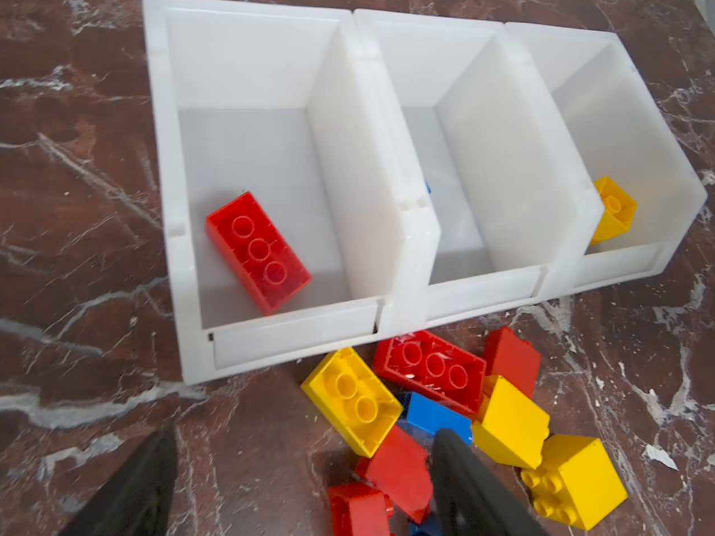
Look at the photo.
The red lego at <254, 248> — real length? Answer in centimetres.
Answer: ~6.4 centimeters
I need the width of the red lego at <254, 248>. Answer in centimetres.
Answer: ~3.4 centimeters
